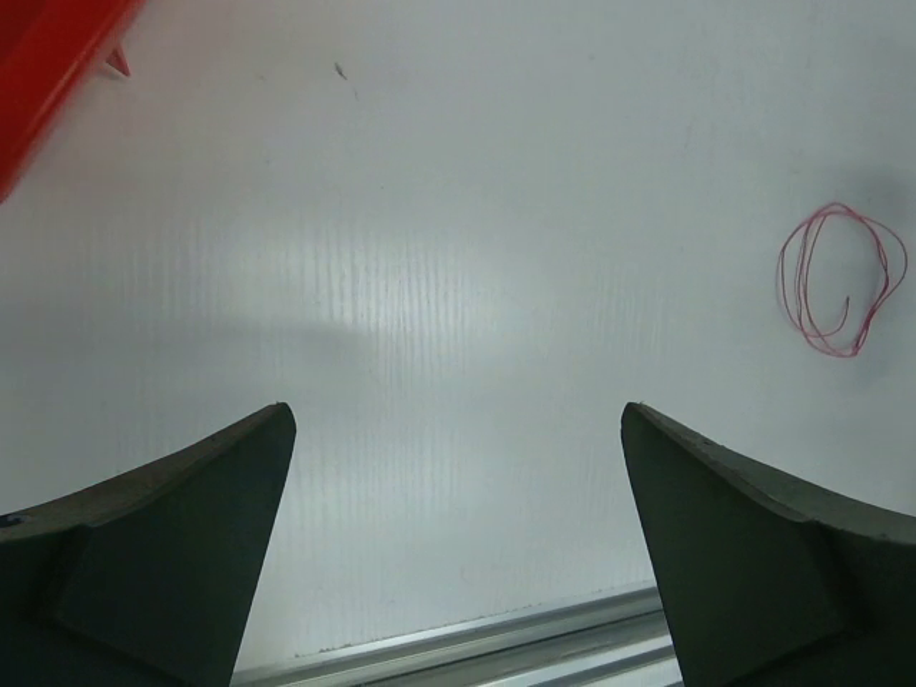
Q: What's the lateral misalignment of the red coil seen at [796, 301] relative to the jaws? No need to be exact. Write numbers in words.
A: Right by two hundred twenty-nine millimetres
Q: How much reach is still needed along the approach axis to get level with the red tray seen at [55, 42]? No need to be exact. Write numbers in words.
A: Sixty-nine millimetres
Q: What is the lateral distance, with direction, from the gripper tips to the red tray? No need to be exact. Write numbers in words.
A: Left by one hundred two millimetres
